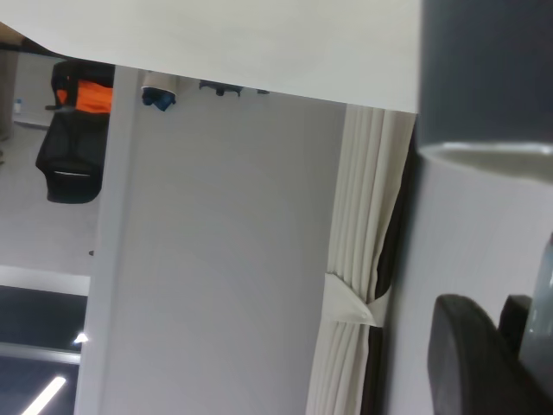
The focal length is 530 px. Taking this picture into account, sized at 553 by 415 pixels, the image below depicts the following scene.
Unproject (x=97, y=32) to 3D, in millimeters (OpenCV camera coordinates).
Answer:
(-164, -161, 475)

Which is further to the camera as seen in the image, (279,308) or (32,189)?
(32,189)

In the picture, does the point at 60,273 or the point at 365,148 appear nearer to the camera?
the point at 365,148

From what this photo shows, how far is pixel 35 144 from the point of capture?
5.004 metres

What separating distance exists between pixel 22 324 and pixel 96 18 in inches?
218.61

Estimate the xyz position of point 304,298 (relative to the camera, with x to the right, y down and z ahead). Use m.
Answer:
(0.063, 0.242, 1.503)

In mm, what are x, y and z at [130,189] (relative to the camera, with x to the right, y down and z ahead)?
(-428, -68, 1500)

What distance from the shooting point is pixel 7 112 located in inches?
197.91

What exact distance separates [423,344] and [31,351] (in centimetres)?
513.0

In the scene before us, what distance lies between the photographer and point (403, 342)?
1143 millimetres

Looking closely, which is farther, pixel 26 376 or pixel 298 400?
pixel 26 376

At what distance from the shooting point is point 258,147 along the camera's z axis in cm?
146.6

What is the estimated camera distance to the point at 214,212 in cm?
148.9

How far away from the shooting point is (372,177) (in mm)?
1181

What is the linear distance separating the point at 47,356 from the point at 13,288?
2.465 feet

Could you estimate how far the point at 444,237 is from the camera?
98.4cm

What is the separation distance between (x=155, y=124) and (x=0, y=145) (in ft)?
13.929

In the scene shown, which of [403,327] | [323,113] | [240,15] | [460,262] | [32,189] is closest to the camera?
[240,15]

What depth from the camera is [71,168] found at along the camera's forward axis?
3538mm

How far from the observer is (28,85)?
195.89 inches

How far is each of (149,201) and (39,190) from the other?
3.994 m

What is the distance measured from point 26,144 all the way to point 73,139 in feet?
5.990

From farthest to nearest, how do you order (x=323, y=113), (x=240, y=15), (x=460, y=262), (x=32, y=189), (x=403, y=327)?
(x=32, y=189) > (x=323, y=113) > (x=403, y=327) > (x=460, y=262) > (x=240, y=15)
